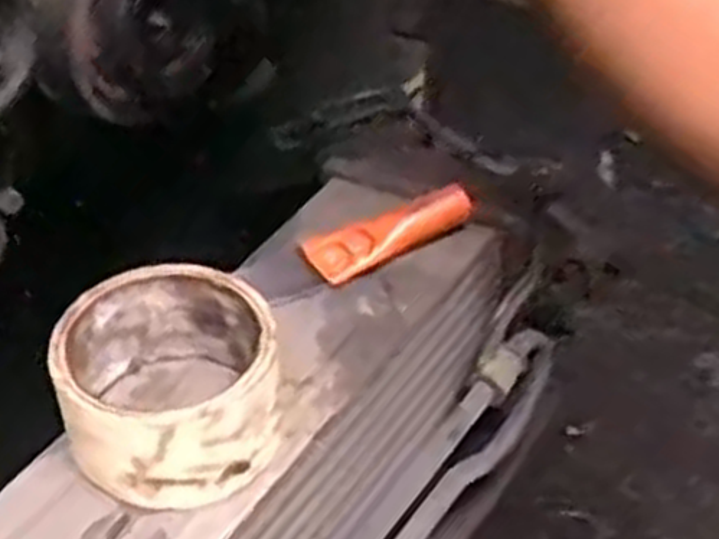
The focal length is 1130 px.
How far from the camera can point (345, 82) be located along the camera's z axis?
686 millimetres

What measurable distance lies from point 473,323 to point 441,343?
2.4cm

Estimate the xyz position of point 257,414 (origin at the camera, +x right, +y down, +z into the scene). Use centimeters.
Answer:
(-4.0, 5.5, 43.7)

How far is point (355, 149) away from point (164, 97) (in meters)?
0.123

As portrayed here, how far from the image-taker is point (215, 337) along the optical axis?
0.496 metres

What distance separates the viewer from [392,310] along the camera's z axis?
530mm

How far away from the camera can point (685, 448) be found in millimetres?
1224

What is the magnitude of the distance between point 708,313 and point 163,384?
0.835m

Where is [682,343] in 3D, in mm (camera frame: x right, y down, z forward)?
(320, 75, 1265)

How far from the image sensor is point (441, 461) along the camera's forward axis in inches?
21.42

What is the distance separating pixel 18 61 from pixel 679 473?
883mm

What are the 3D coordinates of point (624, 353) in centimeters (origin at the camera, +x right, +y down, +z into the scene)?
(26.4, 8.6, 126.0)

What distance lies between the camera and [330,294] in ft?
1.766

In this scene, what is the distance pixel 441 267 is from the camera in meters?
0.553

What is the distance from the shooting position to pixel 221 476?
1.440 feet

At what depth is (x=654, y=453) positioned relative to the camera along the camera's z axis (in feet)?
4.021
